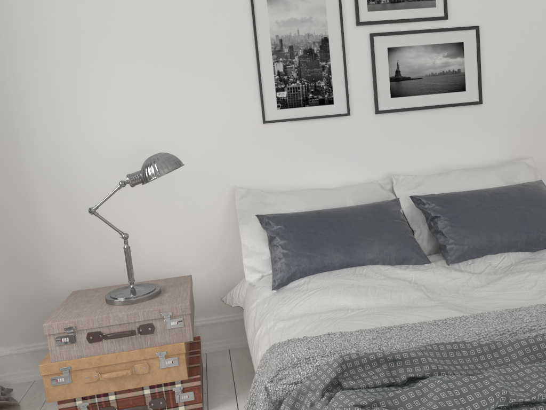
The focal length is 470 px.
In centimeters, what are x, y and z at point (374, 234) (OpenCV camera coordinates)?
(51, 15, 238)

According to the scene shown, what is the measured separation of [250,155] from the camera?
2.87 metres

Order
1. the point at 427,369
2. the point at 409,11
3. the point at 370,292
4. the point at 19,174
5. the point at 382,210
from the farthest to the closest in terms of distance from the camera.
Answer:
the point at 409,11 > the point at 19,174 > the point at 382,210 > the point at 370,292 > the point at 427,369

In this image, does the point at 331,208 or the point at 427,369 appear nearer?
the point at 427,369

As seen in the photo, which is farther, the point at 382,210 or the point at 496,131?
the point at 496,131

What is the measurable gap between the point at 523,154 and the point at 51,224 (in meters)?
3.00

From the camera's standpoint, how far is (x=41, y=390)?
8.74 feet

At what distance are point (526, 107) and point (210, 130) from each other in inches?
81.5

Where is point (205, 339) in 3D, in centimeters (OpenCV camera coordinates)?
(-42, 84, 294)

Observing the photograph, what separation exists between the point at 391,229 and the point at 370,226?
109mm

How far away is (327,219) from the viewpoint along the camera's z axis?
2452 millimetres

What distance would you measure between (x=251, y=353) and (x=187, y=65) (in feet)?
5.51

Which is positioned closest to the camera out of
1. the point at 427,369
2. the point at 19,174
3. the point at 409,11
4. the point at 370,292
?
the point at 427,369

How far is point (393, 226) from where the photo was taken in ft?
7.98

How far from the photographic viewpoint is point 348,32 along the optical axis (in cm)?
287

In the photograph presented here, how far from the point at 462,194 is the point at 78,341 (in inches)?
82.2

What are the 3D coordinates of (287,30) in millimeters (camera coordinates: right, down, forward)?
(84, -1035, 2810)

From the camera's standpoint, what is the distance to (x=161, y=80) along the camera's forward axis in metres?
2.74

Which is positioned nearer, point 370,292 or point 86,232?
point 370,292

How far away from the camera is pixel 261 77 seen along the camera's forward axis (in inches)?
111

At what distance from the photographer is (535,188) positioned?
265cm

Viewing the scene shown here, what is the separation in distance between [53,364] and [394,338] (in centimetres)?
152

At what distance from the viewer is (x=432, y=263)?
235 centimetres
